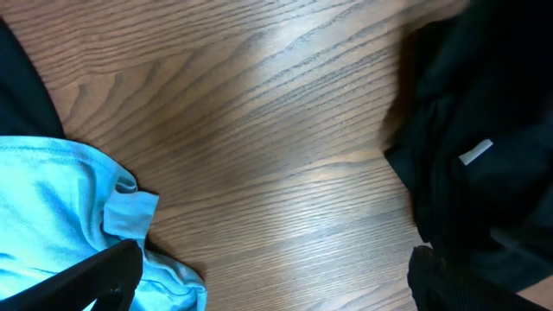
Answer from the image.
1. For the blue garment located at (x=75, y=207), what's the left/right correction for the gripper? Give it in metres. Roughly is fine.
0.17 m to the left or so.
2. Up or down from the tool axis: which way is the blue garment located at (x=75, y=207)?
Move the gripper down.
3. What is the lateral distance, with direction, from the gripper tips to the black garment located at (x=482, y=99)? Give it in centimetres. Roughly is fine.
About 16 cm to the right, I think.
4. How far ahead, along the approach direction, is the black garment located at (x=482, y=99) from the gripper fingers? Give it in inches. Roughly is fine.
About 5 in.
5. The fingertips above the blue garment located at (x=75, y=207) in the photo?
No.
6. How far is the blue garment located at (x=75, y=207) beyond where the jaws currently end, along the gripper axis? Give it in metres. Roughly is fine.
About 0.12 m.
